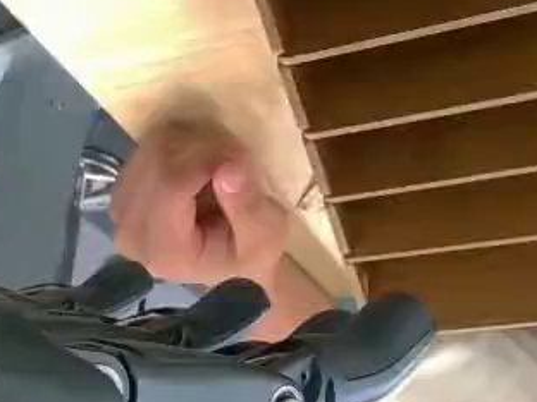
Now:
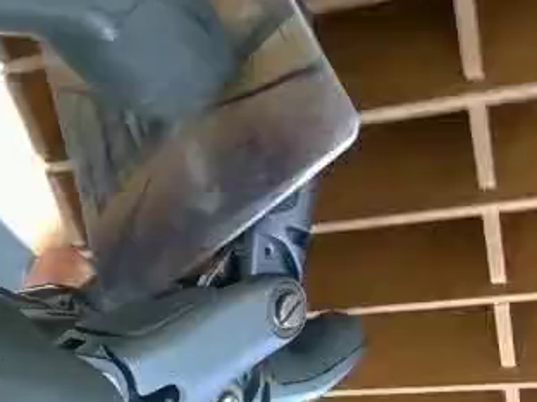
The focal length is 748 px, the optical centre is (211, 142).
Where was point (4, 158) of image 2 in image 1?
[105, 36]
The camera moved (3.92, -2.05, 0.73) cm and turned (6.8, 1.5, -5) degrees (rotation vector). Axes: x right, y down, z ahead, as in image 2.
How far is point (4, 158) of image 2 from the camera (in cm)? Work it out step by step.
In image 1: (105, 36)
Lens distortion: small
Corrected for the turn = (105, 36) rotated by (-6.8, -1.5, 5) degrees = (92, 116)
Shift in x = 92 − 4 = 88 px
Pixels from centre = 92 − 211 = -119 px
Depth = (focal length × move right − pixels from centre × move ahead) / shift = (748 × 3.92 − (-119) × 0.73) / 88 = (2932.16 − (-86.87)) / 88 = 3019.03 / 88 = 34.3 cm
